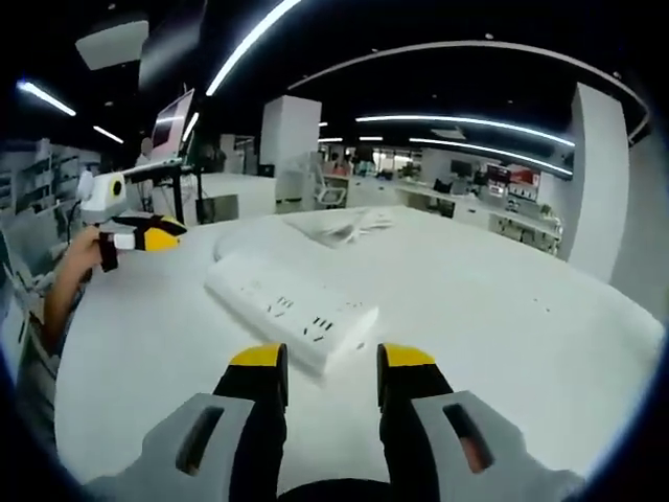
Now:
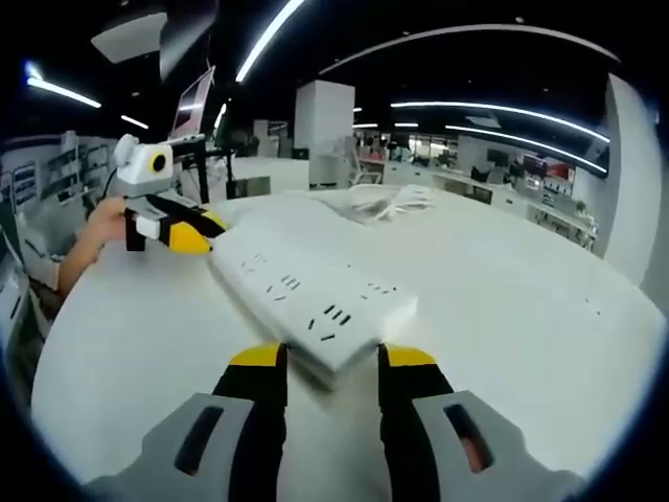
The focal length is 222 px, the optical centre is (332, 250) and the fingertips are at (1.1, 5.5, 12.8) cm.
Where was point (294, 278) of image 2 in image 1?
[287, 299]
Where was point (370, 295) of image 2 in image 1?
[344, 308]
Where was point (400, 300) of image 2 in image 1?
[365, 312]
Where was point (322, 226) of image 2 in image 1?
[297, 251]
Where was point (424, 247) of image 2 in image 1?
[387, 266]
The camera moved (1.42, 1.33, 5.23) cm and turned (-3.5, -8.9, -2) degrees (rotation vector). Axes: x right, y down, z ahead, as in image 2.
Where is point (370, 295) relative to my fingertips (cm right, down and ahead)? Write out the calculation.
In image 1: (344, 308)
Lens distortion: small
With the camera's turn undone = (344, 308) rotated by (3.5, 8.9, 2) degrees = (377, 296)
Shift in x = 377 - 370 = 7 px, too small to triangulate
Estimated depth ≈ 13.5 cm
Right of the camera = (x - centre x) × depth / focal length = (370 - 332) × 13.5 / 222 = 2.3 cm
Down from the camera = (y - centre y) × depth / focal length = (295 - 250) × 13.5 / 222 = 2.7 cm
From the fingertips = (right, down, depth) - fingertips = (2.3, 2.7, 13.5) - (1.1, 5.5, 12.8) = (1.2, -2.8, 0.7) cm
Between the fingers? no
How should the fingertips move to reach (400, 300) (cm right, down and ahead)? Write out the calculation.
In image 1: (365, 312)
Lens distortion: small
With the camera's turn undone = (365, 312) rotated by (3.5, 8.9, 2) degrees = (399, 301)
Shift in x = 399 - 400 = -1 px, too small to triangulate
Estimated depth ≈ 13.3 cm
Right of the camera ≈ 4.3 cm
Down from the camera ≈ 3.1 cm
From the fingertips = (right, down, depth) - fingertips = (4.3, 3.1, 13.3) - (1.1, 5.5, 12.8) = (3.2, -2.4, 0.5) cm
Between the fingers? no
